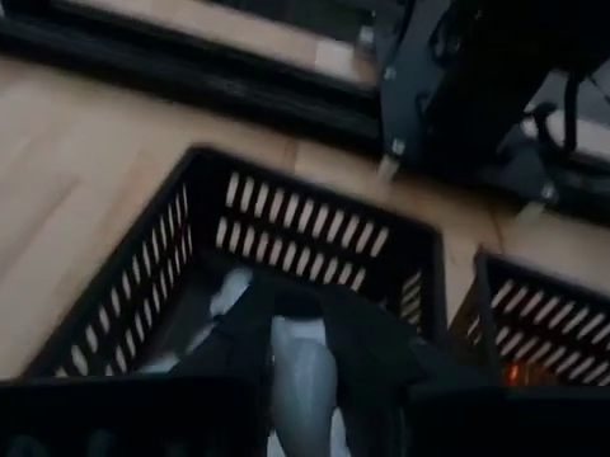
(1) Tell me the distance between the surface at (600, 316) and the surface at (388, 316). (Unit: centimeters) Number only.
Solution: 14.6
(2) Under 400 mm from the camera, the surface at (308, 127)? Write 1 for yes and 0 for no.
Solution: 1
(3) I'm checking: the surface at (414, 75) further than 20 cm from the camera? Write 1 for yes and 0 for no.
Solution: 1
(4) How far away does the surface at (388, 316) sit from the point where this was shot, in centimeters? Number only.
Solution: 8.6
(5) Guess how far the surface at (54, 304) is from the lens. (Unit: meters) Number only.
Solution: 0.163
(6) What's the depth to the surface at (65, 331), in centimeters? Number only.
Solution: 10.7
